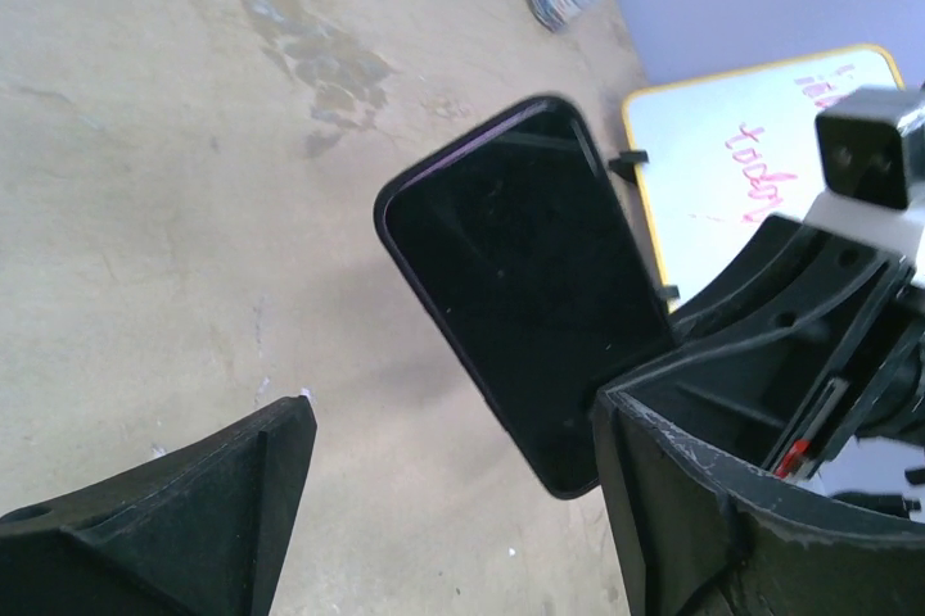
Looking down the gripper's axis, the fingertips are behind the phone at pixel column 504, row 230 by 6cm.
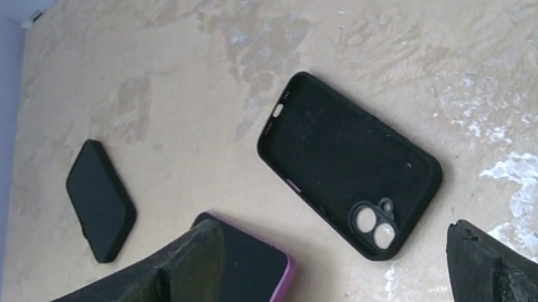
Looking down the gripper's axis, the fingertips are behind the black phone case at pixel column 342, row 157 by 14cm.
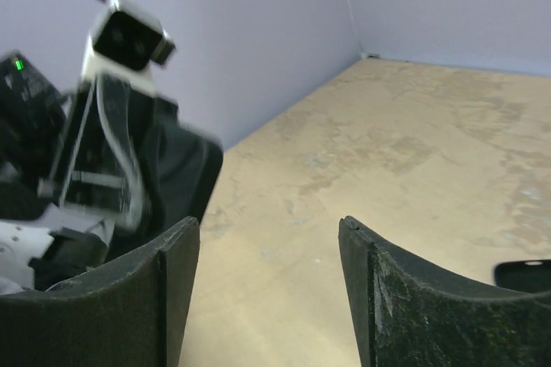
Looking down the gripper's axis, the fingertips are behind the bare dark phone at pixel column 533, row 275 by 5cm.
